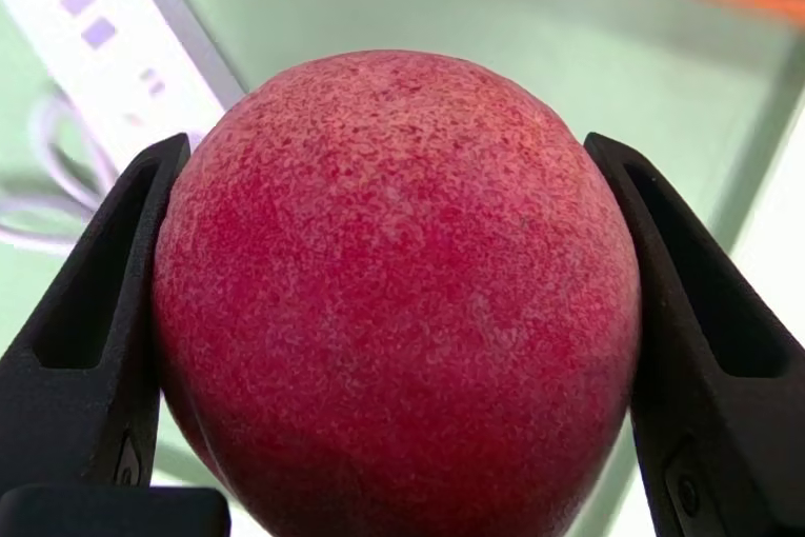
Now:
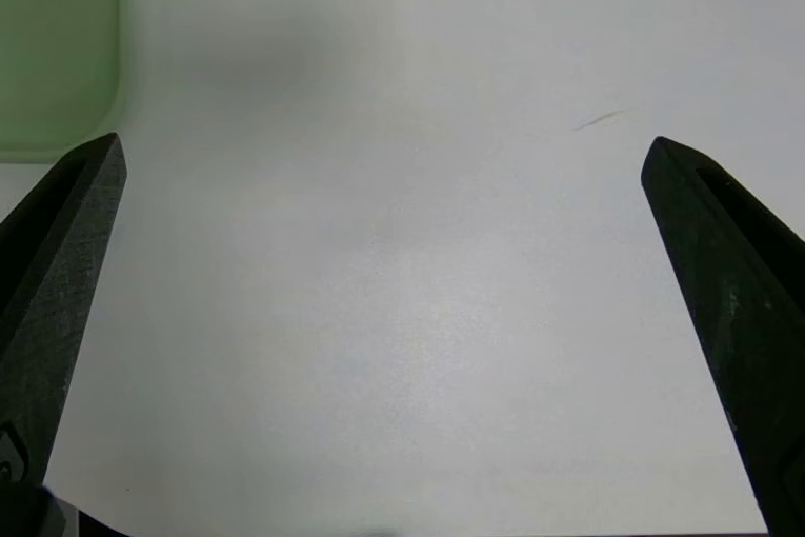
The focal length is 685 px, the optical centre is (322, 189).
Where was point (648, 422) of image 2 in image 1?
out of view
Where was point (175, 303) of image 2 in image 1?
out of view
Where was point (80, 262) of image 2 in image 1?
on the gripper
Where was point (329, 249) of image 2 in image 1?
out of view
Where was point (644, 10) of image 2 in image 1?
out of view
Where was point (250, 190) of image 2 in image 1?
out of view
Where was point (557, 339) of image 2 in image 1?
out of view
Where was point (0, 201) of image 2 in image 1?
out of view
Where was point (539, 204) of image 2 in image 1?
out of view
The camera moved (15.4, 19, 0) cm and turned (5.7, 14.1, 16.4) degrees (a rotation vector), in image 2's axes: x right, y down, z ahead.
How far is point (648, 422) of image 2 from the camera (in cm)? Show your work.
Match in image 1: out of view, so can't triangulate
Depth ≈ 30.4 cm
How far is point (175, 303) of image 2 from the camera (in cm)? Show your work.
Match in image 1: out of view, so can't triangulate
Depth ≈ 28.9 cm
